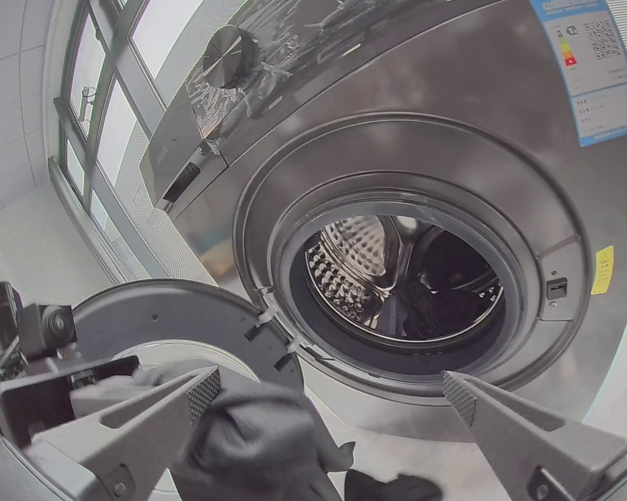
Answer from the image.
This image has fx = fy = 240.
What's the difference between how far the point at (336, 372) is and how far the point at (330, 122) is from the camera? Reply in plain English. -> My estimate is 24.8 centimetres.
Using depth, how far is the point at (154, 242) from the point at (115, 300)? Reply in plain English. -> ~212.0 centimetres
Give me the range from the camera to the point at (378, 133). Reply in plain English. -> The camera is 17.7 centimetres from the point at (378, 133).
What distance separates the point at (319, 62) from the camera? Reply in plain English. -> Maybe 15.7 centimetres.
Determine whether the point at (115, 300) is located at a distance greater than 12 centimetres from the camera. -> yes
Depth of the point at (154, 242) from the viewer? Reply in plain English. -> 199.3 centimetres.
